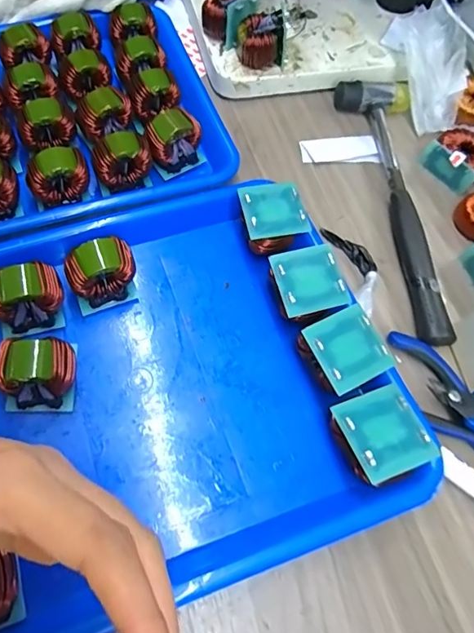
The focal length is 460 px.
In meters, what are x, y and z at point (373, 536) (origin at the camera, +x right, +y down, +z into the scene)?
(0.079, 0.131, 0.335)

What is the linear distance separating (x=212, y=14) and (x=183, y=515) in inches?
17.37

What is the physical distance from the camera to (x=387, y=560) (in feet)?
1.089

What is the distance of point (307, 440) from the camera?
1.115 feet

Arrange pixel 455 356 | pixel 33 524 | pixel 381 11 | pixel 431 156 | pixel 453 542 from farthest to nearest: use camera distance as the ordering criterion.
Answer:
pixel 381 11 → pixel 431 156 → pixel 455 356 → pixel 453 542 → pixel 33 524

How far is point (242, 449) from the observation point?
0.333 metres

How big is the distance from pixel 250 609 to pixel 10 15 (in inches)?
21.11

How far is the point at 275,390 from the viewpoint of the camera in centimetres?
35.0

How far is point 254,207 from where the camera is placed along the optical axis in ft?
1.149

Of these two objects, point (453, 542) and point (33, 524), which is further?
point (453, 542)

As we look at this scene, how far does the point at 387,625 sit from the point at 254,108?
41.8 cm

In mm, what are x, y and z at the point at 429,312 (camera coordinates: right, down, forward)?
(140, -9, 384)

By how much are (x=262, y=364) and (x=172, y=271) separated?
0.100 meters

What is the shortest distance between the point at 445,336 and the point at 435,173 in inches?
6.76

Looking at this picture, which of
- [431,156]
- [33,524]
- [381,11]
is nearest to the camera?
[33,524]

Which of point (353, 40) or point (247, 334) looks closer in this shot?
point (247, 334)

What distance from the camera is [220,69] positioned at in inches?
16.85

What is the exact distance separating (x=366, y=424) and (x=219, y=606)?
13.6cm

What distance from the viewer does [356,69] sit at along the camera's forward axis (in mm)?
464

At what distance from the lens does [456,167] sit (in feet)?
1.430

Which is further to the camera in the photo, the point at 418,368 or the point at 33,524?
the point at 418,368

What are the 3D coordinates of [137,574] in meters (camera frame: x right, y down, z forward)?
(-0.029, 0.068, 0.136)

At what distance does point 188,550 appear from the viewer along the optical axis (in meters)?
0.302
